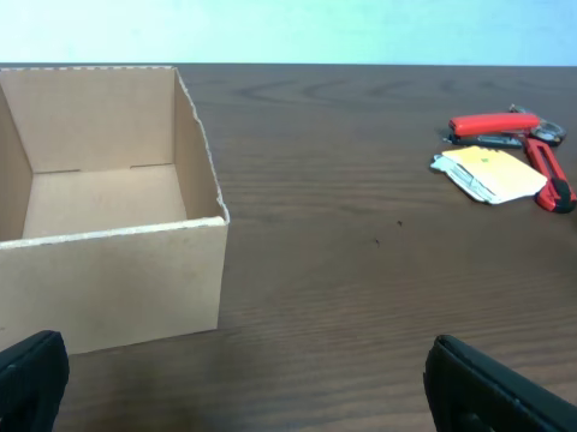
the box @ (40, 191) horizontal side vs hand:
left
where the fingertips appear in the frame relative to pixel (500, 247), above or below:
below
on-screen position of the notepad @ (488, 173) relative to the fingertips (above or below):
above
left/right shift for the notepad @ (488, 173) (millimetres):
254 to the right
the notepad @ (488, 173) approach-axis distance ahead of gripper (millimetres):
311
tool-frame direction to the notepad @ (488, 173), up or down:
down
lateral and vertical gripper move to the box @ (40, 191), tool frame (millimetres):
177 to the left, then 57 down
